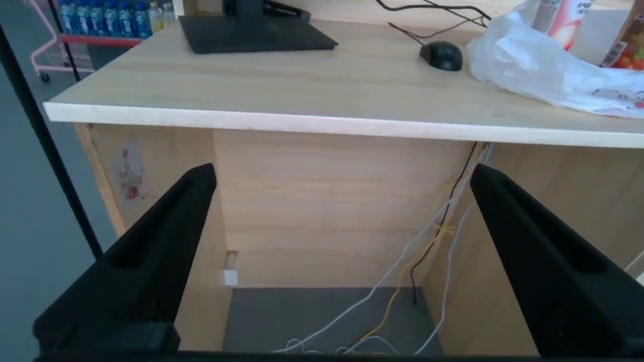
- Which has the lower depth value, point (217, 210) or point (423, 275)? Answer in JSON.
- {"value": "point (217, 210)"}
- Which has the lower depth value, point (470, 115) or point (257, 166)? Answer in JSON.
- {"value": "point (470, 115)"}
- Which has the lower depth value, point (373, 280) or point (385, 182)? Answer in JSON.
- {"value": "point (385, 182)"}
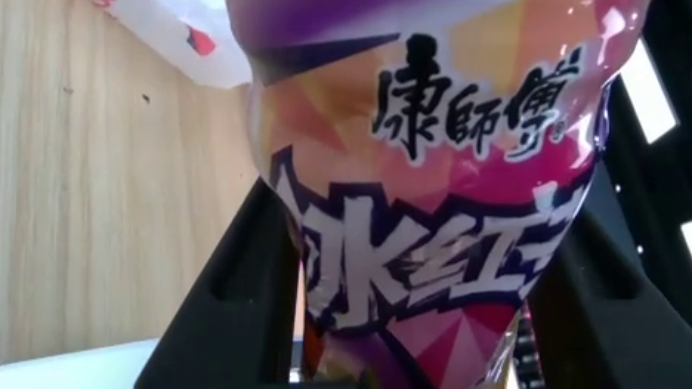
- Which has the lower depth value, point (129, 37) or point (484, 210)? Answer in JSON.
- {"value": "point (484, 210)"}
- Which has the lower depth value, point (262, 246) or point (423, 191)? Answer in JSON.
- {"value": "point (423, 191)"}
- Which has the lower depth value, point (266, 283) or point (392, 166)? Answer in JSON.
- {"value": "point (392, 166)"}
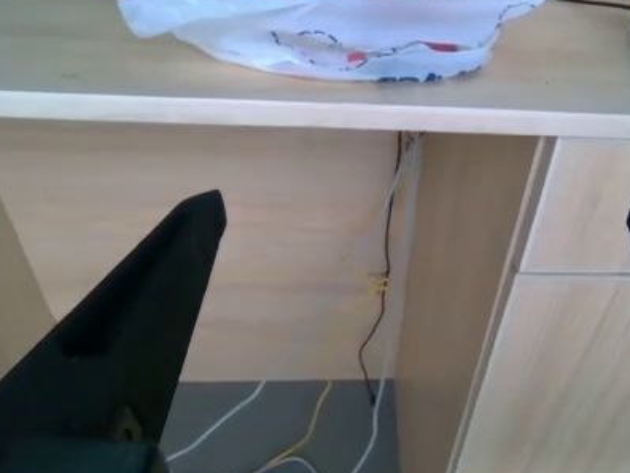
- Which has the lower depth value, point (336, 163) or point (51, 3)? Answer in JSON.
- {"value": "point (51, 3)"}
- Which has the lower depth value, point (277, 276) or point (583, 244)? Answer in JSON.
- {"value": "point (583, 244)"}
- Which has the lower depth value, point (417, 56) or point (584, 54)? Answer in JSON.
- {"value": "point (417, 56)"}
